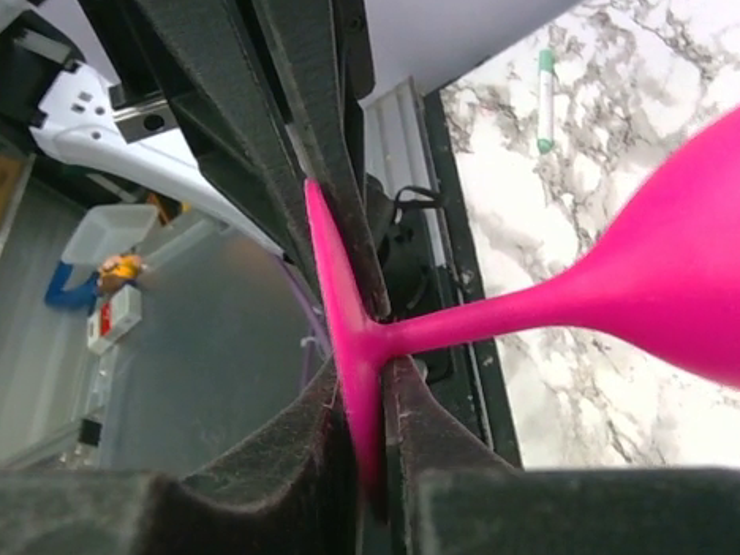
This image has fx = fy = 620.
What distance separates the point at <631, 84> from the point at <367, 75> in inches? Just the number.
16.2
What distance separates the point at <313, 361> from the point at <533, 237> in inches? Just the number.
9.4
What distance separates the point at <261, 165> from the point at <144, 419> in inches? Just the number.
26.6
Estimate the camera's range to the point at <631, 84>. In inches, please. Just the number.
20.6
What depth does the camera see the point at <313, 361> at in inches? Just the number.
23.6
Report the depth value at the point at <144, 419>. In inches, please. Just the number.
29.1
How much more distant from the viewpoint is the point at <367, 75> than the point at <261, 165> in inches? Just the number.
2.3
